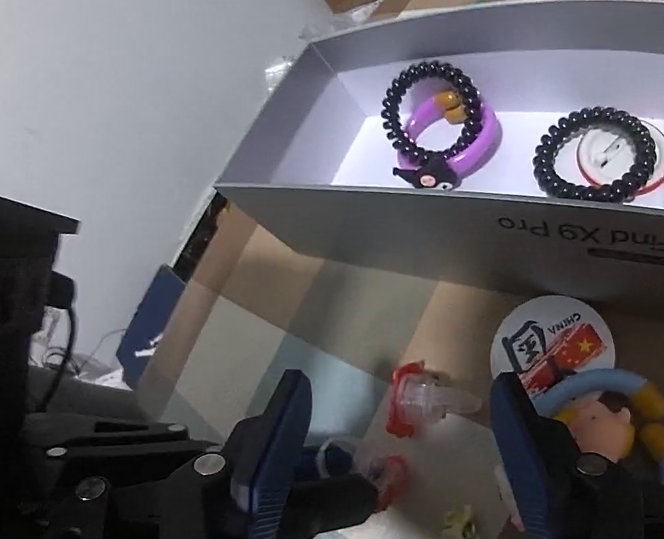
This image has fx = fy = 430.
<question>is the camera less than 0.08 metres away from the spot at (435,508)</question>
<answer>nope</answer>
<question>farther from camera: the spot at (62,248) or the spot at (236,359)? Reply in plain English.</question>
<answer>Between the spot at (62,248) and the spot at (236,359), the greater distance from the camera belongs to the spot at (62,248).</answer>
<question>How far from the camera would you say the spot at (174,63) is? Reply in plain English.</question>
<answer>The distance from the camera to the spot at (174,63) is 0.867 metres.</answer>
